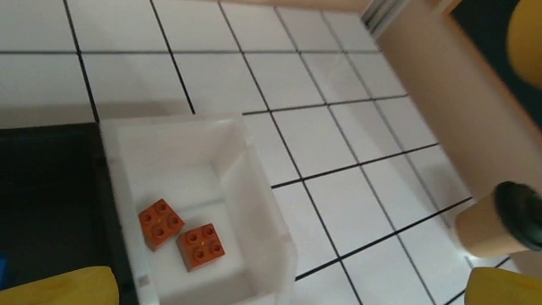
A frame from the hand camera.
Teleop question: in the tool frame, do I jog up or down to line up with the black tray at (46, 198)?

Down

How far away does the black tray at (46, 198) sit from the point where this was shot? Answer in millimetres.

290 mm

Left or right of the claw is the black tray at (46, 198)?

Left

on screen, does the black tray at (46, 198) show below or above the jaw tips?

Above

